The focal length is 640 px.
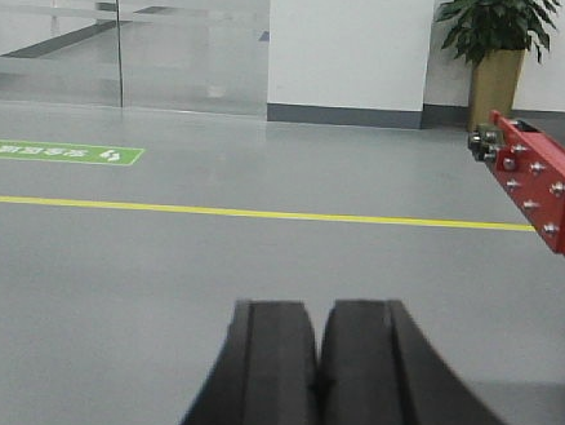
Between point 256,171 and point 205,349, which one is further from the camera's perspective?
point 256,171

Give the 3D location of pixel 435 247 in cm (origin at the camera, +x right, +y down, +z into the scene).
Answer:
(54.0, 12.3, 226.0)

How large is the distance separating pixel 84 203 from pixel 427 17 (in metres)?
2.117

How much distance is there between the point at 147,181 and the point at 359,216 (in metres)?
0.929

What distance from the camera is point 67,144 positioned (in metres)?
3.219

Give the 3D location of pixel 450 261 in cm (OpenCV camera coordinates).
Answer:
(56.7, 16.5, 215.8)

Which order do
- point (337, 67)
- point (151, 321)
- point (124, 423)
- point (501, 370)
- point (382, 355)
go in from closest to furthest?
point (382, 355), point (124, 423), point (501, 370), point (151, 321), point (337, 67)

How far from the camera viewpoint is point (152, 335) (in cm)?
172.6

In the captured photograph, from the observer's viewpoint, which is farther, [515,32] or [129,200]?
[515,32]

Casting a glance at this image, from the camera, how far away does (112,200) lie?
257.5 cm

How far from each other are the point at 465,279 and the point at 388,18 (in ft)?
6.427

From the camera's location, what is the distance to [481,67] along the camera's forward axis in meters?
3.527

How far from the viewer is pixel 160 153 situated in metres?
3.137

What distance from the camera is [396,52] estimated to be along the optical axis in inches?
141.07

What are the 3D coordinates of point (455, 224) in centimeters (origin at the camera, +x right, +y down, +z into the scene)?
(66.5, 4.5, 244.5)

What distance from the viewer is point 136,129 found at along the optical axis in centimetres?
348.8

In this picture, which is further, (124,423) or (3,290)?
(3,290)

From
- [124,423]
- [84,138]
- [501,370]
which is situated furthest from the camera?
[84,138]

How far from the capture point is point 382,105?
3700mm

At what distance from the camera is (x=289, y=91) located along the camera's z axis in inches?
145.94

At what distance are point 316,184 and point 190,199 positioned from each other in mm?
564

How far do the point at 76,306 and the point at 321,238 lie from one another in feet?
2.805

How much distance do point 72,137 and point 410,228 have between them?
1.833m
